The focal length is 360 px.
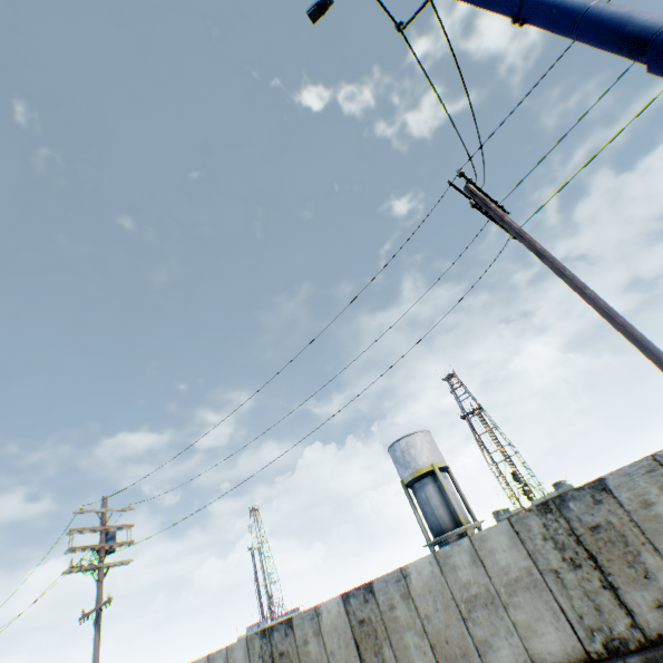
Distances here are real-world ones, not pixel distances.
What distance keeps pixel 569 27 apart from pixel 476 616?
39.8 ft

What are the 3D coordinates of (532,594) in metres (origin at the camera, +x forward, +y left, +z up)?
(9.07, -4.92, -6.46)

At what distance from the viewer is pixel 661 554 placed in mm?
7979

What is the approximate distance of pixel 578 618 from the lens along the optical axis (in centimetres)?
845

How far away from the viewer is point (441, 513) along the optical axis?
90.6 ft

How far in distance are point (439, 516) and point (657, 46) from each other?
100 ft

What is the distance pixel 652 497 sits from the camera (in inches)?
327

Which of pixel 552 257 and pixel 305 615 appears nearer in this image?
pixel 552 257

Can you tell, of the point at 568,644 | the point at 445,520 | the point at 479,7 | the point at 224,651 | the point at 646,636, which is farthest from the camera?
the point at 445,520

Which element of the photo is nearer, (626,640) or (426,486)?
(626,640)

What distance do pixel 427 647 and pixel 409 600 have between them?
3.57ft

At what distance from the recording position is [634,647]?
308 inches

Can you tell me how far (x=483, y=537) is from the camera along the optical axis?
33.0ft

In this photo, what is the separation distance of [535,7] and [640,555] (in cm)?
1057

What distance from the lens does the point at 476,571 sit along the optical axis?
390 inches

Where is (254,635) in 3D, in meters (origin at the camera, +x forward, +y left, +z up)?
(13.51, 2.89, -11.32)

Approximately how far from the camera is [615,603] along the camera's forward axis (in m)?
8.17

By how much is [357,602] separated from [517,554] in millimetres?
5348

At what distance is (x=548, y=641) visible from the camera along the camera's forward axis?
8638 millimetres

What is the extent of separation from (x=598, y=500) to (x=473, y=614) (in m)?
4.41

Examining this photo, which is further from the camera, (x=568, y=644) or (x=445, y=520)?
(x=445, y=520)

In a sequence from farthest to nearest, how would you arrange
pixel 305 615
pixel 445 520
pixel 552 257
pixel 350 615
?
pixel 445 520
pixel 305 615
pixel 350 615
pixel 552 257

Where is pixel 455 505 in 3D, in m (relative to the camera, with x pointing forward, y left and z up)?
(27.27, -9.22, -12.97)
